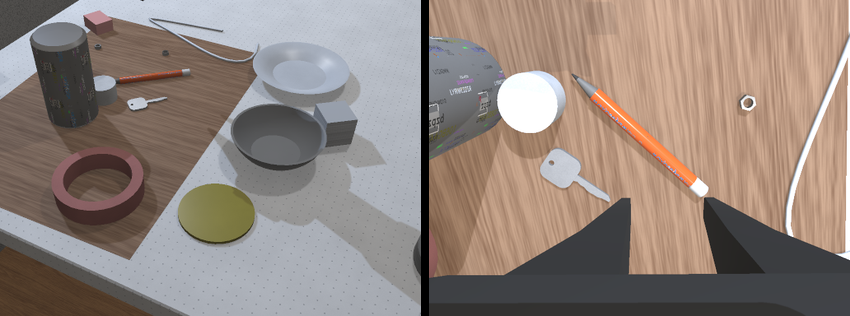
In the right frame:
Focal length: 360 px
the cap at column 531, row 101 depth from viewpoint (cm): 22.7
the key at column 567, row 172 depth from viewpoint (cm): 26.3
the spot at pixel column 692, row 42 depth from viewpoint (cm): 24.0
